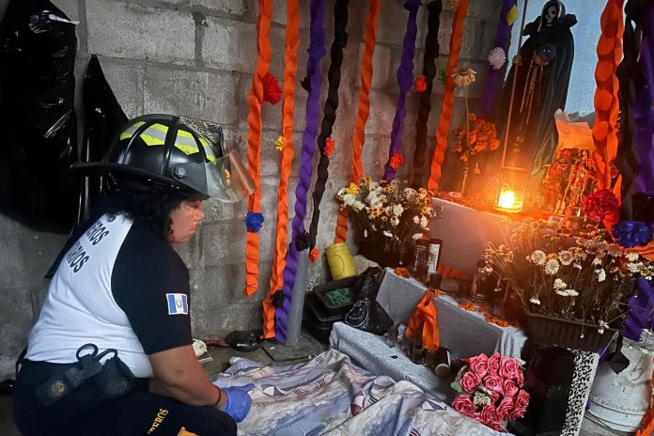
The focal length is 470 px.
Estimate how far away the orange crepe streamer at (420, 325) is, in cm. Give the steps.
Edges: (428, 289), (428, 351)
True size: about 38.2 cm
Size in pixels = 351 - 289 = 62 px
Distance = focal length * true size / size in pixels = 470 * 38.2 / 62 = 289.6 cm
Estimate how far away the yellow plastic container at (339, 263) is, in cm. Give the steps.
Edges: (336, 243), (345, 278)
True size: about 27.9 cm
Size in pixels = sqrt((345 - 336)^2 + (278 - 243)^2) = 36 px
Distance = focal length * true size / size in pixels = 470 * 27.9 / 36 = 364.2 cm
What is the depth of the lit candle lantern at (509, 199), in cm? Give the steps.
Edges: (496, 200), (523, 200)
True size: about 16.8 cm
Size in pixels = 523 - 496 = 27 px
Distance = focal length * true size / size in pixels = 470 * 16.8 / 27 = 292.4 cm
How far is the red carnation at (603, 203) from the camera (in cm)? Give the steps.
Edges: (583, 205), (619, 205)
True size: about 18.6 cm
Size in pixels = 619 - 583 = 36 px
Distance = focal length * true size / size in pixels = 470 * 18.6 / 36 = 242.8 cm
